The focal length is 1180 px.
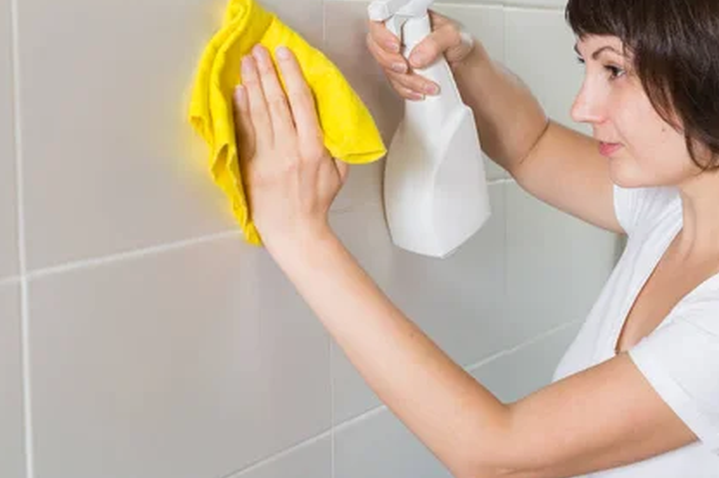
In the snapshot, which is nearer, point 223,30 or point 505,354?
point 223,30

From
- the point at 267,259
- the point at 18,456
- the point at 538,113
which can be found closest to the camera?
the point at 18,456

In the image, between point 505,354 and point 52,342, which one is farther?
point 505,354

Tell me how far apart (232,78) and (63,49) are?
18cm

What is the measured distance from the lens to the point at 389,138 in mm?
1332

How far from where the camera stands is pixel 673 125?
114 cm

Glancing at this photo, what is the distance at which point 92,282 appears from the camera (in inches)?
38.8

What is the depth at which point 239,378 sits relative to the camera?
1154 millimetres

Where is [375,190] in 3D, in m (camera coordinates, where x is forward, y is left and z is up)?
(1.31, -0.02, 0.05)

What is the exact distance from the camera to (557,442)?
1.08m

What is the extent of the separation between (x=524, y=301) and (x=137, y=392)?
75 cm

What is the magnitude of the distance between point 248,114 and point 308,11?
0.58ft

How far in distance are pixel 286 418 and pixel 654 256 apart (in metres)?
0.47

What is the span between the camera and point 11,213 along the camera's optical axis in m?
0.92

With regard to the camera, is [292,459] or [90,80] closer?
[90,80]

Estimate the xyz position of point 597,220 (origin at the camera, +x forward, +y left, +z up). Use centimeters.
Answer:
(153, -31, 2)

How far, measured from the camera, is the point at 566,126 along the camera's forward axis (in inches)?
63.4

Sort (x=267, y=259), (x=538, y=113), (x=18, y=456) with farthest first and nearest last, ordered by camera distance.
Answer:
(x=538, y=113) > (x=267, y=259) > (x=18, y=456)

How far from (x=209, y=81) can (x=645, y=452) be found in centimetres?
54

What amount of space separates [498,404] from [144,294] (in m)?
0.33

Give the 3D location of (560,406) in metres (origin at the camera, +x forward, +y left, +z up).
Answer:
(1.07, -0.18, -0.15)

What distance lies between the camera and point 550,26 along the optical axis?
5.56ft

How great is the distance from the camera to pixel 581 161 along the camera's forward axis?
1473mm
